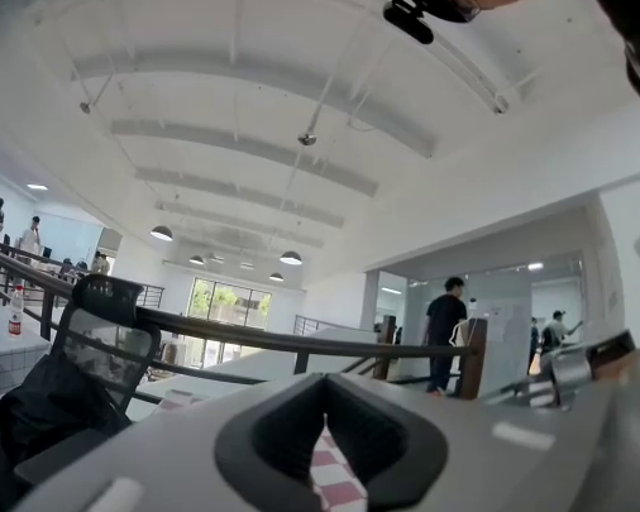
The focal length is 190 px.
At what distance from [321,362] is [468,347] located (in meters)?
1.637

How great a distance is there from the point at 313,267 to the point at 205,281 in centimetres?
323.1

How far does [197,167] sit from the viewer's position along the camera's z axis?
3426 millimetres

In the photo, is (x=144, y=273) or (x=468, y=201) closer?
(x=468, y=201)

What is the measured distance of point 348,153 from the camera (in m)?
2.953

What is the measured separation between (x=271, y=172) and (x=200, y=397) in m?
3.712

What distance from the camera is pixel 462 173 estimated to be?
1.834 m

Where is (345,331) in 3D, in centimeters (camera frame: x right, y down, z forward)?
(35.0, 101.1, 240.9)

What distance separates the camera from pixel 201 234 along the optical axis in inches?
199.68

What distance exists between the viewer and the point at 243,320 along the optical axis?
4.945 metres

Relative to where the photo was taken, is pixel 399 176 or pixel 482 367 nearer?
pixel 482 367

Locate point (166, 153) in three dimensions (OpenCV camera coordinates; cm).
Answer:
(-298.6, -210.7, 299.4)

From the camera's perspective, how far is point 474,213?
162.1 centimetres

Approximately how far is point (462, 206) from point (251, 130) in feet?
10.299

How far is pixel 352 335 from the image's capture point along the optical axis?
241.9cm

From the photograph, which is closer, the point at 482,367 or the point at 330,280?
the point at 482,367

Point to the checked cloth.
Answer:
[338, 499]

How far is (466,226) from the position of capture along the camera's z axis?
1703 mm
